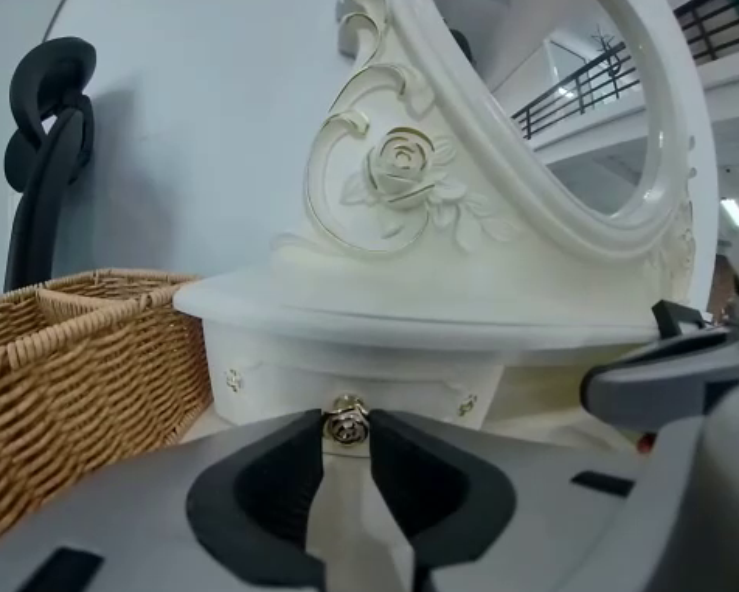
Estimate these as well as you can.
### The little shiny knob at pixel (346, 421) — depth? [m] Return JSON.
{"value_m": 0.107}

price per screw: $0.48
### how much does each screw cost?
$0.48 per screw

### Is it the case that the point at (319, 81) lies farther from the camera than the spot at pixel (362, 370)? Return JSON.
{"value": true}

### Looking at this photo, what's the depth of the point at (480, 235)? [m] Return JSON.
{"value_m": 0.222}

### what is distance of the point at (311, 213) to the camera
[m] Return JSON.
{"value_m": 0.204}

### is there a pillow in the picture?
no, there's no pillow in view.

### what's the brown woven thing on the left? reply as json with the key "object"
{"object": "wicker basket"}

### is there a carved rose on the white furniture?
yes, there's a carved rose next to the mirror.

